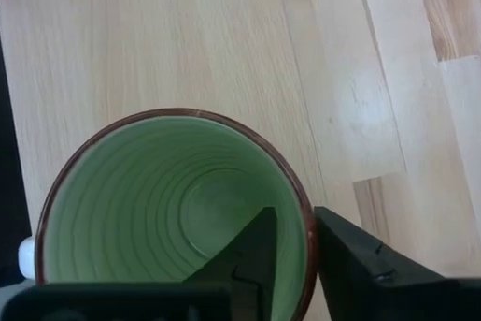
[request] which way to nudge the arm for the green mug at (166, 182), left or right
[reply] The green mug at (166, 182) is positioned to the gripper's left.
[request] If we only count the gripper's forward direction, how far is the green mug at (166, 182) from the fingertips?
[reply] The along-axis distance from the fingertips to the green mug at (166, 182) works out to 34 millimetres.
